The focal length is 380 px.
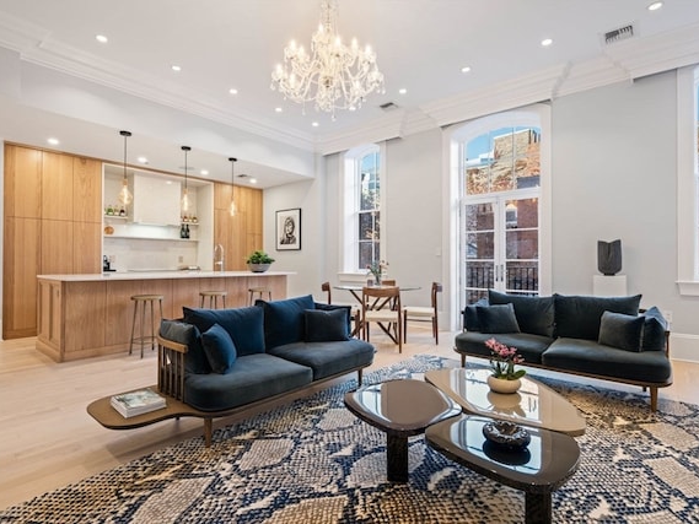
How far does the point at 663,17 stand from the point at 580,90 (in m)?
1.16

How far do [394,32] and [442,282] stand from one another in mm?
3779

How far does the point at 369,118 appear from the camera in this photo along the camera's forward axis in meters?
7.01

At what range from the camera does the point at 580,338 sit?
3896 mm

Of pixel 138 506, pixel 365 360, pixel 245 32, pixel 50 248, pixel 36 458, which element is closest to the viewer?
pixel 138 506

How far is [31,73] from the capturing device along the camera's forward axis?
439 centimetres

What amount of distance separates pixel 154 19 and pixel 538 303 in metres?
5.08

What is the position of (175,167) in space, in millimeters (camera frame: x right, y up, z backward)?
(-3265, 1768, -7106)

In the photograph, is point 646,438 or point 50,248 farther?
point 50,248

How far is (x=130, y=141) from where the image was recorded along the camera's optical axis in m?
5.63

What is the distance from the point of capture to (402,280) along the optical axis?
6.99 metres

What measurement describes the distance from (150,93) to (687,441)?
267 inches

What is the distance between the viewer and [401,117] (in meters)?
6.75

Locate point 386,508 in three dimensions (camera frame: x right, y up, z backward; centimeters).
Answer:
(18, -119, -185)

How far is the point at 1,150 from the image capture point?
17.9ft

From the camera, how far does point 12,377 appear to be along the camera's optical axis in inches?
149

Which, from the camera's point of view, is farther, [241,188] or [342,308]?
[241,188]

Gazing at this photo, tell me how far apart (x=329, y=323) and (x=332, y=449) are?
142 centimetres

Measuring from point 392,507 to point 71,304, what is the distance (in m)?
4.39

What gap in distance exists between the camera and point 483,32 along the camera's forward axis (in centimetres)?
441

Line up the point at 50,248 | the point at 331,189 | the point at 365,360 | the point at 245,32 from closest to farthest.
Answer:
the point at 365,360 → the point at 245,32 → the point at 50,248 → the point at 331,189

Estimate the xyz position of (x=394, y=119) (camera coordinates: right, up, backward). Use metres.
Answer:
(0.80, 2.53, -6.85)
